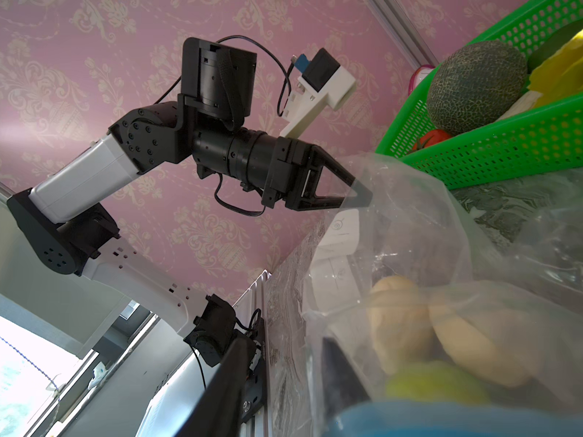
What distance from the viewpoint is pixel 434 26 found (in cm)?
60.1

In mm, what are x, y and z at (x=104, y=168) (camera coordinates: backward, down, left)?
(-290, -58, 229)

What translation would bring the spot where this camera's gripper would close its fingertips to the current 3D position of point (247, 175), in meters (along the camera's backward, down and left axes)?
(-0.172, -0.094, 0.045)

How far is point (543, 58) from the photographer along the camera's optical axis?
31.9 cm

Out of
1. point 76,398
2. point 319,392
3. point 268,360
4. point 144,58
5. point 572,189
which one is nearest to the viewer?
point 572,189

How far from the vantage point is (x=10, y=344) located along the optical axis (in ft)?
2.82

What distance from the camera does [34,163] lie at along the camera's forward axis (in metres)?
0.62

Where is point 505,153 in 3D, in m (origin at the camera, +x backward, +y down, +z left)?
(-0.276, -0.066, -0.233)

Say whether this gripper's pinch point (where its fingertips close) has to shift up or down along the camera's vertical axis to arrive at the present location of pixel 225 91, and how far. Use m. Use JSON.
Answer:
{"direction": "up", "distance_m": 0.165}

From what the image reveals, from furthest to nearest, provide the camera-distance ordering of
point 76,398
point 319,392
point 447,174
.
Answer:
point 76,398, point 447,174, point 319,392

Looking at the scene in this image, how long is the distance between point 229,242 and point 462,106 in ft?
2.06

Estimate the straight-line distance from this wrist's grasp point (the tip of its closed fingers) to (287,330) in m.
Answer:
0.41

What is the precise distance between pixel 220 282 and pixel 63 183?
0.54 m

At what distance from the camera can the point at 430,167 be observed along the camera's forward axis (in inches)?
13.40

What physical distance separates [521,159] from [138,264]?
0.55 m

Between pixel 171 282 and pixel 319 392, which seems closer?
pixel 319 392

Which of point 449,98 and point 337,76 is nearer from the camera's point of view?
point 337,76

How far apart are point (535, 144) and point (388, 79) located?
0.54 meters

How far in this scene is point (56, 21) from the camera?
1.814ft

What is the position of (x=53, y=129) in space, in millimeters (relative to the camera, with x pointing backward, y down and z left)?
(-609, -217, 621)

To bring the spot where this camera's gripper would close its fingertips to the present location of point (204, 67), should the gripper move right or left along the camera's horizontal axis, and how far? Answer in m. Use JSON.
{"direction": "left", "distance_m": 0.081}

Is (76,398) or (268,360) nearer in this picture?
(268,360)

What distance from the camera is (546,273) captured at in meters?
0.23

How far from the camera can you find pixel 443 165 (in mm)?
328

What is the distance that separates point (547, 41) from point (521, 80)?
2.01 inches

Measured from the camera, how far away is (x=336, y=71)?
0.753ft

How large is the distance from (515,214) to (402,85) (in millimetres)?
562
